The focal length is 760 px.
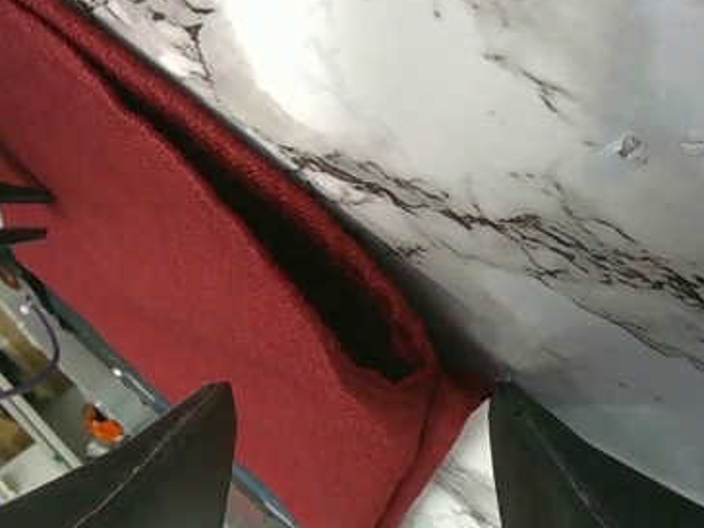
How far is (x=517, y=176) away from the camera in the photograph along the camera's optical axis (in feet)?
0.336

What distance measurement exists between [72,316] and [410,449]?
465 mm

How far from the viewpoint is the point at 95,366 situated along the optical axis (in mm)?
712

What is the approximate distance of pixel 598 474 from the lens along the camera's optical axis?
93 mm

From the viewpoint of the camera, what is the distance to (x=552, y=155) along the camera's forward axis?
3.74 inches

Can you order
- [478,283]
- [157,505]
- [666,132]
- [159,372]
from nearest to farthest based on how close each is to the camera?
[666,132] → [157,505] → [478,283] → [159,372]

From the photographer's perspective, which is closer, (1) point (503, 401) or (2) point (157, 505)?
(2) point (157, 505)

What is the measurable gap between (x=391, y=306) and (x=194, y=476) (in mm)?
51

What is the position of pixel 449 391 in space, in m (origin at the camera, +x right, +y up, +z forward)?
(0.020, -0.026, 0.155)

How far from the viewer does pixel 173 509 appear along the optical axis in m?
0.106

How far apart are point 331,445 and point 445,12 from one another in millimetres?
158

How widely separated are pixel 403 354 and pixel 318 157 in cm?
4.7

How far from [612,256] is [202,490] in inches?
2.87

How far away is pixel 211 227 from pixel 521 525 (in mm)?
103

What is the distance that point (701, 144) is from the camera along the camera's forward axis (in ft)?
0.254

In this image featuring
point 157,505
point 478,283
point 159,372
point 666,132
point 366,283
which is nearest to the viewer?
point 666,132

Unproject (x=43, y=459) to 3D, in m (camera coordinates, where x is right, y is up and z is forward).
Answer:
(-0.959, -0.611, 2.384)

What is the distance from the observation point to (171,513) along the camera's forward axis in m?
0.105

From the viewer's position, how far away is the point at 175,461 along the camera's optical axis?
4.24 inches

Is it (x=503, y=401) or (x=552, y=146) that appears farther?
(x=503, y=401)

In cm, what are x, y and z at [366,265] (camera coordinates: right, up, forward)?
(0.3, 0.0, 14.7)

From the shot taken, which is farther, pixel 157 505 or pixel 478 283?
pixel 478 283

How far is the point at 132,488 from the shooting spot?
94 millimetres
